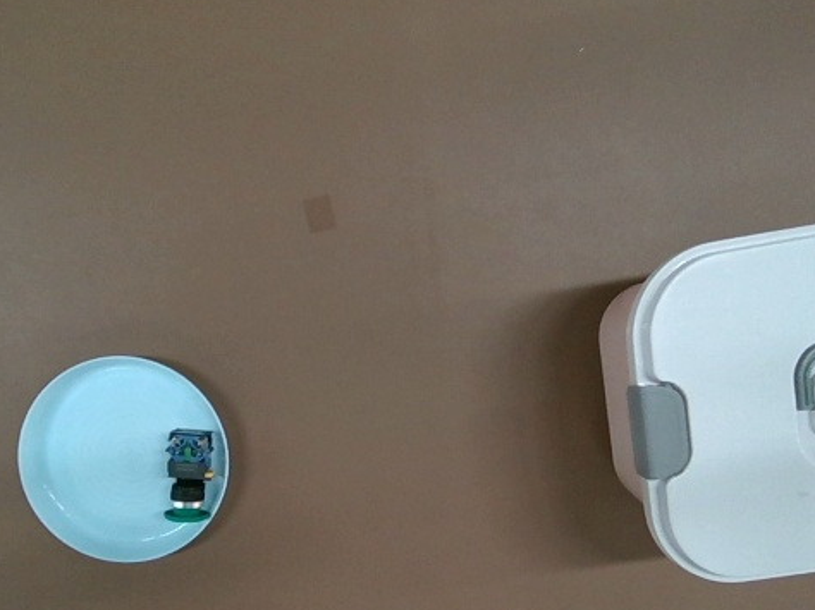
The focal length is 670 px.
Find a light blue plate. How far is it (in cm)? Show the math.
Position in the image: (93, 442)
Opposite edges: (19, 458), (227, 458)
Size in pixels = 227 - 19 = 208 px
Actual size ~ 18.5 cm
Distance = focal length * actual size / size in pixels = 670 * 18.5 / 208 = 59.6 cm
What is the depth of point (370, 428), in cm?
59.9
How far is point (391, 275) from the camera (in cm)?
58.5
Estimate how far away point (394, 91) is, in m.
0.569
